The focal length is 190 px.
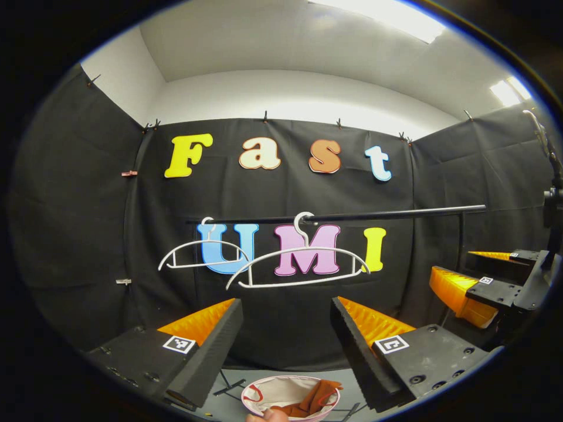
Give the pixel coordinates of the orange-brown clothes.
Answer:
(314, 400)

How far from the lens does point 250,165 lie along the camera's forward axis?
103.4 cm

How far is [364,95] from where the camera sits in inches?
57.42

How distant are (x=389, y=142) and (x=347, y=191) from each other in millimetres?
584

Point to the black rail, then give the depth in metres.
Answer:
(335,217), 0.406 metres

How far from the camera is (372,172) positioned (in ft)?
3.503

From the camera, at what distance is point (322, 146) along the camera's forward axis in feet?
3.557

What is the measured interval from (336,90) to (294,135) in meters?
1.025

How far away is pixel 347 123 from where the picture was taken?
1187 mm

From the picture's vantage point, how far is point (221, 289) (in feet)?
2.870

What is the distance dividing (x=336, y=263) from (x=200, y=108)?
5.848 feet

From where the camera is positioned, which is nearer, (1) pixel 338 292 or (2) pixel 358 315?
(2) pixel 358 315

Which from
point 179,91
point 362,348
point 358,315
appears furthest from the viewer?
point 179,91

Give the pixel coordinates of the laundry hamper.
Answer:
(258,393)

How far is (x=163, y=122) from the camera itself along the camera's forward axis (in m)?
1.225

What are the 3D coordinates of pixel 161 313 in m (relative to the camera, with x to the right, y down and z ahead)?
(-0.765, 0.722, 0.829)

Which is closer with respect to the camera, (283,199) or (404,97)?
(283,199)

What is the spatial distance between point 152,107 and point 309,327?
257.4 centimetres

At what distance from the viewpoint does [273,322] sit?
2.827ft

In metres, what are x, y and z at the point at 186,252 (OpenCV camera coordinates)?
(-0.523, 0.256, 0.908)
